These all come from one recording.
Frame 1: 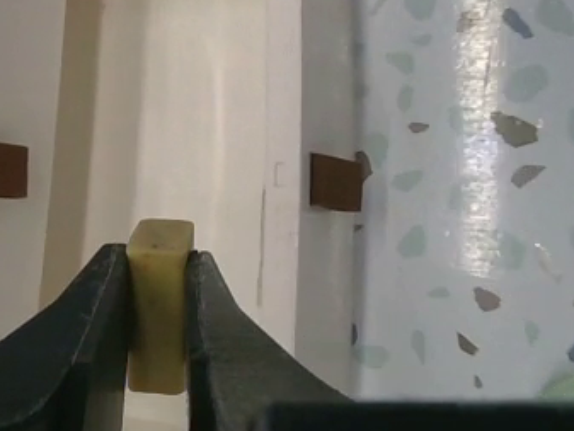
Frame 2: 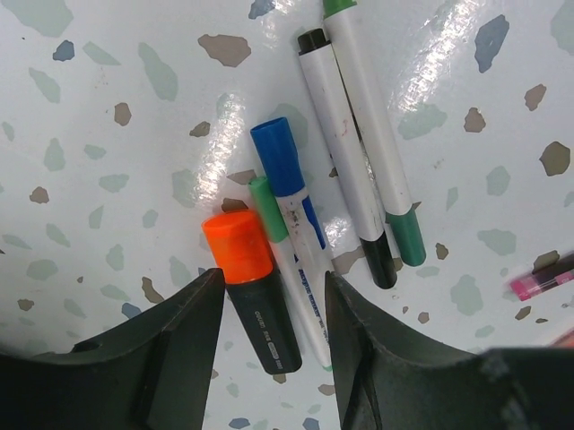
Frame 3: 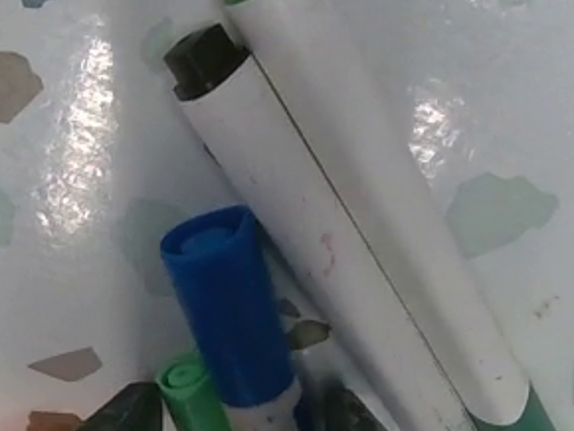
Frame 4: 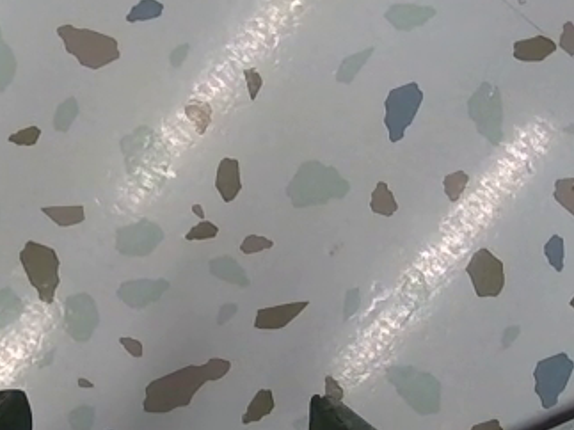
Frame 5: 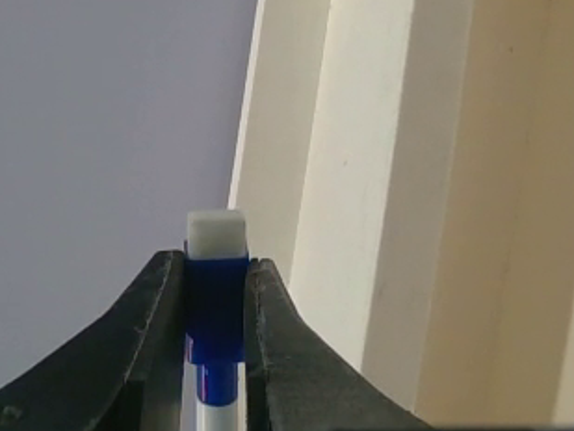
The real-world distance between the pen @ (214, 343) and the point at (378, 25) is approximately 18.6 cm.
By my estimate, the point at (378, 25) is 29.2 cm from the camera.
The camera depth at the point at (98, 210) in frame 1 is 35.2 cm.
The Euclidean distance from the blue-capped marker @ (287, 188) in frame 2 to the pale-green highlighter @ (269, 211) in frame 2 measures 1.6 cm.
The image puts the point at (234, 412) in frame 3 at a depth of 13.4 cm.
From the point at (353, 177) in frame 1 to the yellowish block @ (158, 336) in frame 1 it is 15.7 cm.
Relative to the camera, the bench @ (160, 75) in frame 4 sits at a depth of 22.8 cm.
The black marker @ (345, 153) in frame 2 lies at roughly 15.2 cm from the camera.
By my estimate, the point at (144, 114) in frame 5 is 40.7 cm from the camera.
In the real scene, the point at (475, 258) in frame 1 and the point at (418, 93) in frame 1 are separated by 7.6 cm, point to point.
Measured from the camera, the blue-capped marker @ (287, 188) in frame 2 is 15.1 cm away.
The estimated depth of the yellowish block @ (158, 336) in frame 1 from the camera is 13.2 cm.
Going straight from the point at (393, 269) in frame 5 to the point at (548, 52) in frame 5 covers 13.4 cm.
